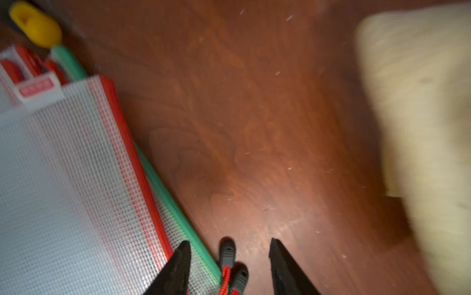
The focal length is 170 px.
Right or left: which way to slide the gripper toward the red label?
left
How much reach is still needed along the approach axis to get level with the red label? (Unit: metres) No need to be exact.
0.07 m
